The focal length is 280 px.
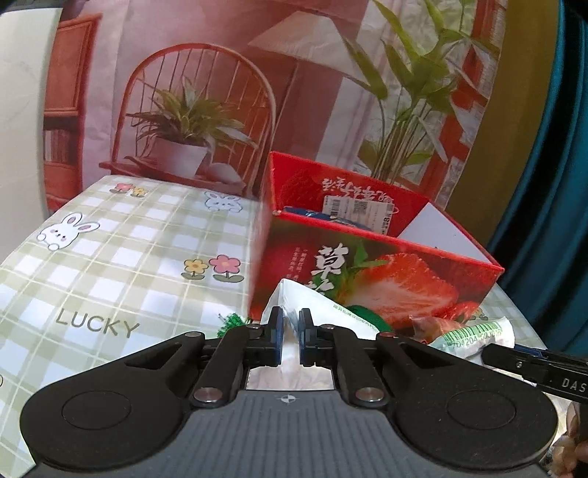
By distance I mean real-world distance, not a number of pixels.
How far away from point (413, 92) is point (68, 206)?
0.78 meters

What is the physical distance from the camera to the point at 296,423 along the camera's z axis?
50mm

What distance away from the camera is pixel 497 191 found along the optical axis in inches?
27.05

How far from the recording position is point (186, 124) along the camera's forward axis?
1.951 feet

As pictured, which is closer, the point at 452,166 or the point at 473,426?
the point at 473,426

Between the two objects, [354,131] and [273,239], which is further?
[354,131]

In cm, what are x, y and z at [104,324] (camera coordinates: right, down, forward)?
(-17.9, 7.9, 22.3)

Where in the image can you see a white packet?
[294,298]

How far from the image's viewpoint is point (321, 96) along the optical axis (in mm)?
590

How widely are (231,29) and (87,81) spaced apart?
42.0cm

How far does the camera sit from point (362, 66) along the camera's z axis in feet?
1.76

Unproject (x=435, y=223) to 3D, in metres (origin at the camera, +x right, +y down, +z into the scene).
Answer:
(0.261, -0.036, 0.423)

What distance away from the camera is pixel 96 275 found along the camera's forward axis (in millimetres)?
272

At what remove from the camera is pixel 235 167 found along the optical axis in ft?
2.14

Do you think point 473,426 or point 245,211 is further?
point 245,211

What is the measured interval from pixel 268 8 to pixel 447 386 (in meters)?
0.72

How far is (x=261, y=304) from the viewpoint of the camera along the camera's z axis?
0.28 meters

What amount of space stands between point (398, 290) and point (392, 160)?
0.47m
